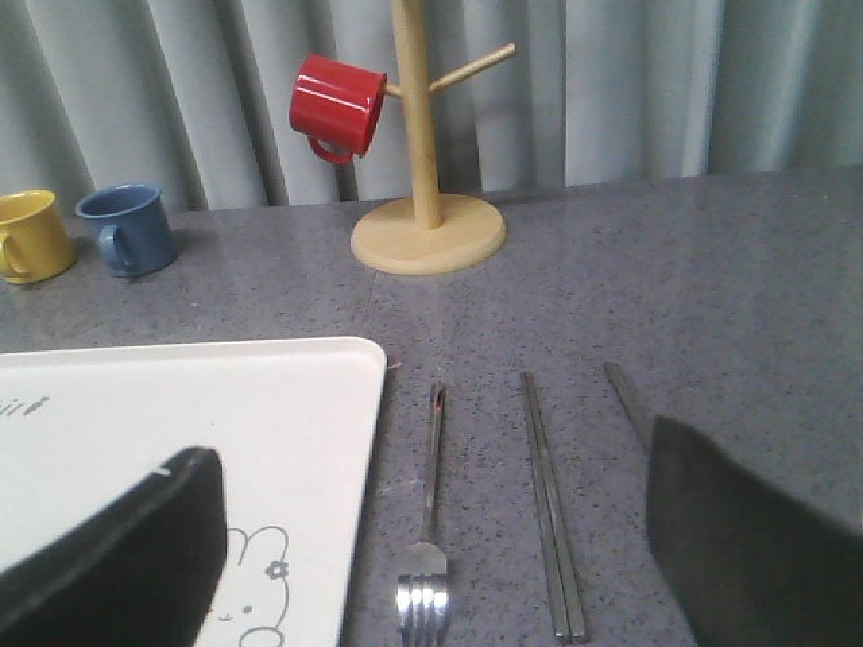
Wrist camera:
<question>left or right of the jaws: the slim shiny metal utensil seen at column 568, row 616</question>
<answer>Right</answer>
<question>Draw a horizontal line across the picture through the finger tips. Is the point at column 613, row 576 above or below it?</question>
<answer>Below</answer>
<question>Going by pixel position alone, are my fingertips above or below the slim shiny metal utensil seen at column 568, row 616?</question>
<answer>Above</answer>
